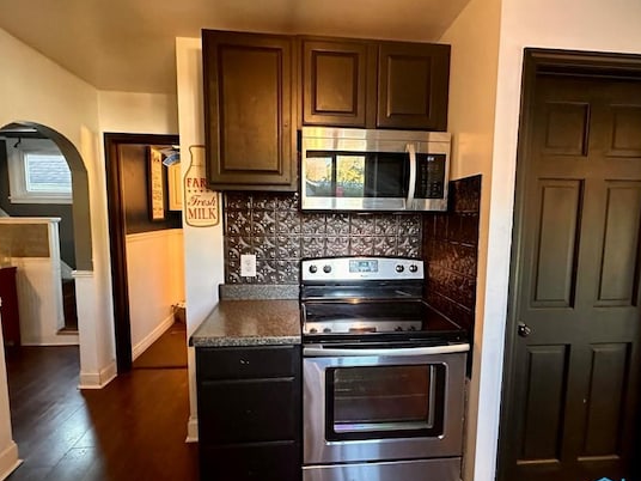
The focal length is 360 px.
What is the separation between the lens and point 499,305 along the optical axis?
158 centimetres

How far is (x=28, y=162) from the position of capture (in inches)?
184

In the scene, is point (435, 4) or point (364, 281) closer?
point (435, 4)

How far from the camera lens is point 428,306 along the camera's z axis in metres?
2.11

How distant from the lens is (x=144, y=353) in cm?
364

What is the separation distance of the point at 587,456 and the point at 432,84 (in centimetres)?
209

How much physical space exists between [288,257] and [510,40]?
1.56 m

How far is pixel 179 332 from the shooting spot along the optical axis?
4.33 metres

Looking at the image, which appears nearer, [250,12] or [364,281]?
[250,12]

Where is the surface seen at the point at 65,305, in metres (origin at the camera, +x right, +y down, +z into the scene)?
(-2.98, 0.77, 4.20)

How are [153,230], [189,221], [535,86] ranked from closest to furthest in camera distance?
[535,86] < [189,221] < [153,230]

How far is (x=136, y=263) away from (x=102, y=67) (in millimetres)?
1795

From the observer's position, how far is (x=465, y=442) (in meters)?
1.70

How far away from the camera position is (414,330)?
65.0 inches

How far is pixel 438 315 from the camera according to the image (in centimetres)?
193

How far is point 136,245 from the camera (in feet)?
11.7

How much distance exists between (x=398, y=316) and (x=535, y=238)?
0.76 metres

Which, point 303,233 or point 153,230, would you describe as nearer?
point 303,233

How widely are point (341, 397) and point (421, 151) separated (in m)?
1.30

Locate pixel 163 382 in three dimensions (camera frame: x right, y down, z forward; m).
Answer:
(-1.35, 1.22, 3.07)

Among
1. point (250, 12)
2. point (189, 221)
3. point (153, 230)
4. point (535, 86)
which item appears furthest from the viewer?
point (153, 230)

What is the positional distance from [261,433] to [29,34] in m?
2.50

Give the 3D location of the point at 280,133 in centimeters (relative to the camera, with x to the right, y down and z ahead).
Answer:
(-21, -55, 186)
